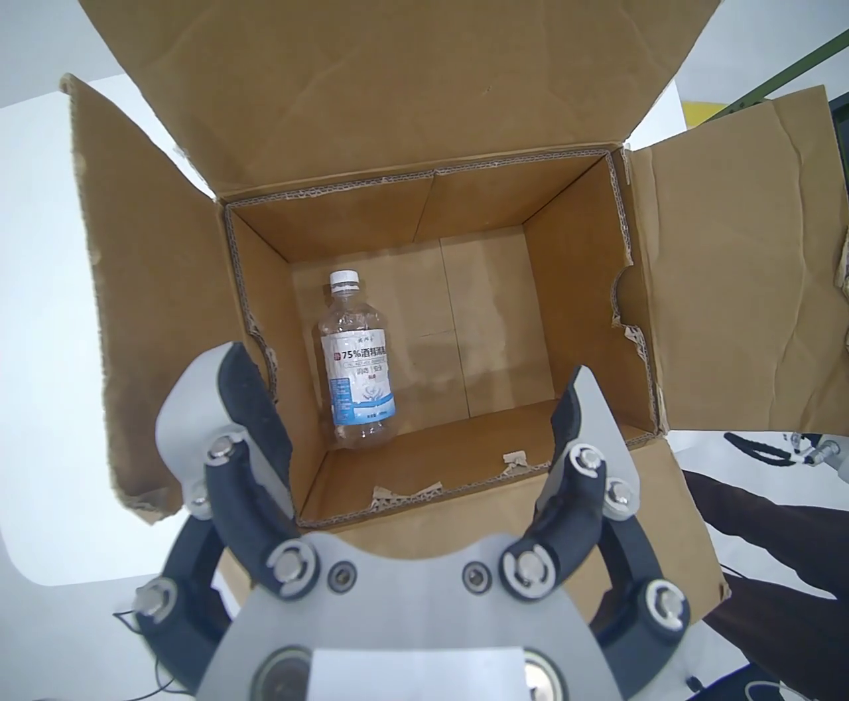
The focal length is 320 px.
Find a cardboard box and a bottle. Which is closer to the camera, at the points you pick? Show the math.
Cardboard box: at (443, 152), depth ~ 21.2 cm
Bottle: at (352, 329), depth ~ 31.8 cm
Comparison: 21.2 < 31.8
Closer: cardboard box
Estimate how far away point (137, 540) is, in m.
0.35
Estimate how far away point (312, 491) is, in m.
0.27
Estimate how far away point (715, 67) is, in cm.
113.6
